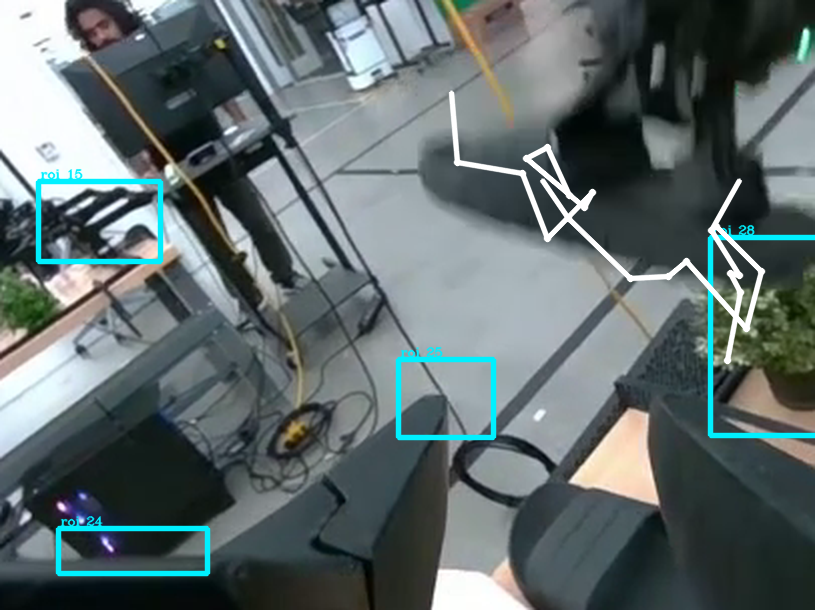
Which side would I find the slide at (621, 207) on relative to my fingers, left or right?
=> Right
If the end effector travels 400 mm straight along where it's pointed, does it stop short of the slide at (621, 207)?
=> No
